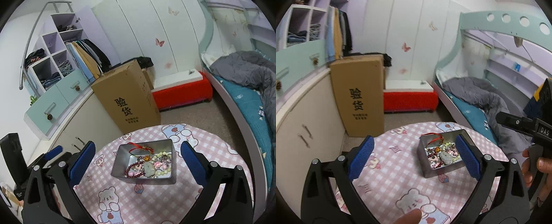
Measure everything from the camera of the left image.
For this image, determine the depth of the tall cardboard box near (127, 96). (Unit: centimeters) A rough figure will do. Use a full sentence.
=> The depth of the tall cardboard box near (127, 96) is 95 cm.
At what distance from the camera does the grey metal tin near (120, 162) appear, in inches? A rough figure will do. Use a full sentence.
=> The range from the camera to the grey metal tin near (120, 162) is 10 in.
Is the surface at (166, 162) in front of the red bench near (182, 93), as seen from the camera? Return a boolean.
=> True
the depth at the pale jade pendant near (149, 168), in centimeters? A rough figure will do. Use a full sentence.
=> The pale jade pendant near (149, 168) lies at roughly 25 cm from the camera.
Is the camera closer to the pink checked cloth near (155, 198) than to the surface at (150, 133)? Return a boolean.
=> True
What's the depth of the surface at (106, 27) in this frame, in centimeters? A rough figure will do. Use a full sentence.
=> In this image, the depth of the surface at (106, 27) is roughly 108 cm.
